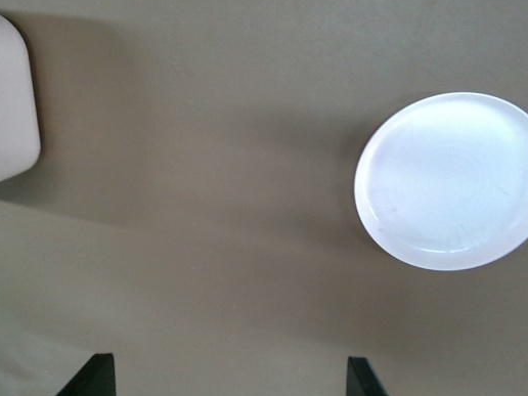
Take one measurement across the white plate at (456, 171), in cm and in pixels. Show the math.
Actual size ≈ 18.4 cm
Opposite edges: (416, 102), (494, 259)
Apparent size = sqrt((494 - 416)^2 + (259 - 102)^2) = 175 px
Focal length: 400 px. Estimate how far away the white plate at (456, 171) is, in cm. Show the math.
Depth = focal length * actual size / apparent size = 400 * 18.4 / 175 = 42.1 cm
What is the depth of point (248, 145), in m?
0.457
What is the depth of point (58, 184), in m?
0.551
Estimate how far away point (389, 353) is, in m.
0.505
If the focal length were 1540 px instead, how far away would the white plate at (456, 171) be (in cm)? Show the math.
Depth = focal length * actual size / apparent size = 1540 * 18.4 / 175 = 161.9 cm
